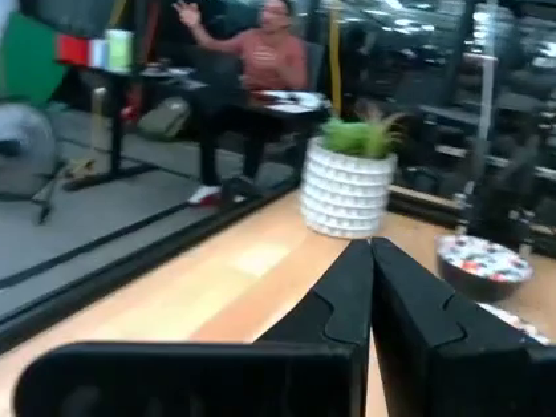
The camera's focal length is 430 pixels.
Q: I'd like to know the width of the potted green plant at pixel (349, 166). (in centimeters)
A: Around 13.2 centimeters.
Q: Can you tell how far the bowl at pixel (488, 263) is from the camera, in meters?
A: Around 0.568 meters.
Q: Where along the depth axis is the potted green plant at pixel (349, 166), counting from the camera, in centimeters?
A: Around 61.2 centimeters.
